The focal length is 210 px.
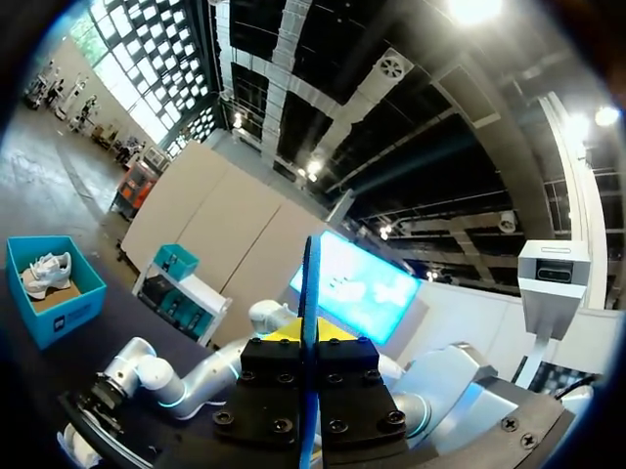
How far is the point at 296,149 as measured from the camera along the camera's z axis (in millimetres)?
7094

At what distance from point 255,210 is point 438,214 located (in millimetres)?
5795

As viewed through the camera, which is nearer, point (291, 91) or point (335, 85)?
point (335, 85)

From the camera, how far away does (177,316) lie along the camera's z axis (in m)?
1.388

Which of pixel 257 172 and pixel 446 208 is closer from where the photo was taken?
pixel 446 208

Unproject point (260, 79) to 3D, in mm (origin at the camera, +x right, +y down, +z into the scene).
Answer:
(-1575, -4992, 4898)

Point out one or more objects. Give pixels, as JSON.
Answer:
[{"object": "insole", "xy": [310, 283]}]

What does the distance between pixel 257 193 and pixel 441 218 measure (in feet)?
19.224

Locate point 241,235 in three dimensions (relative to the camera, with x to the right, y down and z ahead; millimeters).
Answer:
(-711, -34, 2022)

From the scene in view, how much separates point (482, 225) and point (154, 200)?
7.427m

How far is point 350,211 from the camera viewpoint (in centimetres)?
835.2

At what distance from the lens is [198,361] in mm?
685

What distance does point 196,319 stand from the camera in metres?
1.443

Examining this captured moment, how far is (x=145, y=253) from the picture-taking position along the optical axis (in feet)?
6.209

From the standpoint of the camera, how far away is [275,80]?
4539 mm

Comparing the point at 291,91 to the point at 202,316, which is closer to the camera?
the point at 202,316

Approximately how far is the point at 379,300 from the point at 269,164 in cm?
834.9

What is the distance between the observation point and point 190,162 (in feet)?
6.876
